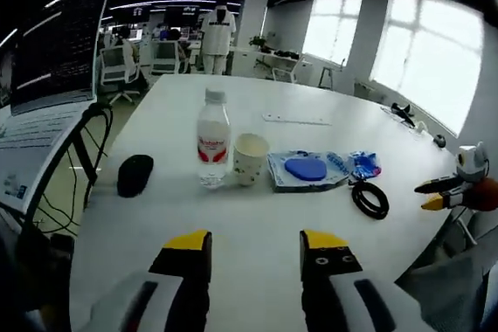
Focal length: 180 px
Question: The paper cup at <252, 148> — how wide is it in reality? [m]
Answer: 0.052 m

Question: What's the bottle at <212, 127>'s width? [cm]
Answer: 4.7 cm

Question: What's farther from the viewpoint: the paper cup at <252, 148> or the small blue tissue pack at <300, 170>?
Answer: the small blue tissue pack

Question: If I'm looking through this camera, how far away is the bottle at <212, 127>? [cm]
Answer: 25.8 cm

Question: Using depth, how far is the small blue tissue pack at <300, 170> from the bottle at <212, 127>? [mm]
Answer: 224 mm

